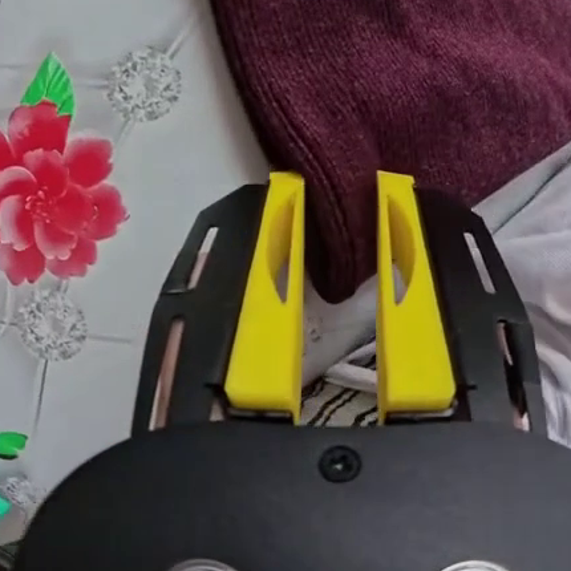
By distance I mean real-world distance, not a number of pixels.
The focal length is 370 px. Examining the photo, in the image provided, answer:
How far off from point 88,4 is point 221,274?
5.68 inches

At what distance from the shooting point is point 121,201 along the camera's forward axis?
0.519 feet

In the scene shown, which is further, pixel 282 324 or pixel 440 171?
pixel 440 171

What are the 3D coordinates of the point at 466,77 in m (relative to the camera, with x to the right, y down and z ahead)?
(0.103, -0.115, 0.171)

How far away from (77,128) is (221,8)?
0.086 meters

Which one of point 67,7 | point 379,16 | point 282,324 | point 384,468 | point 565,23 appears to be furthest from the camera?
point 565,23

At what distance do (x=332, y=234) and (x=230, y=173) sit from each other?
2.22 inches

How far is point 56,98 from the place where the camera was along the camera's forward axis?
0.136 meters

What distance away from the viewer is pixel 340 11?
14.6 cm

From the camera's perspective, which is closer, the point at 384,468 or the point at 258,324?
the point at 384,468

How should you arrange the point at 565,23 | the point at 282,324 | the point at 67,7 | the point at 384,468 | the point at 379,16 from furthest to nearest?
the point at 565,23, the point at 379,16, the point at 67,7, the point at 282,324, the point at 384,468

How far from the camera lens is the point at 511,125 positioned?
19.0 cm

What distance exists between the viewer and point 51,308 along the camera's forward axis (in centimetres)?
15.9

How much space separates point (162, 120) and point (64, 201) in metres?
0.058

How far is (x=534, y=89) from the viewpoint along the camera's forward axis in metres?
0.189

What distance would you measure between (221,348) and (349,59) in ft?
0.489

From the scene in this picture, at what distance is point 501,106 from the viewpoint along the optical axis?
184 mm

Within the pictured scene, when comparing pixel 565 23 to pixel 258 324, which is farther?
pixel 565 23

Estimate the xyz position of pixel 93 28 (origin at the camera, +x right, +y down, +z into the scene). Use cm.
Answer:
(-9.2, -10.6, 12.9)

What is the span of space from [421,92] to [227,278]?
0.483ft

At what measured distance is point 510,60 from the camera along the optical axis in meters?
0.180

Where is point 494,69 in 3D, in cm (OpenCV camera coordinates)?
(12.8, -12.7, 17.6)

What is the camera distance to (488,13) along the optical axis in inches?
6.78
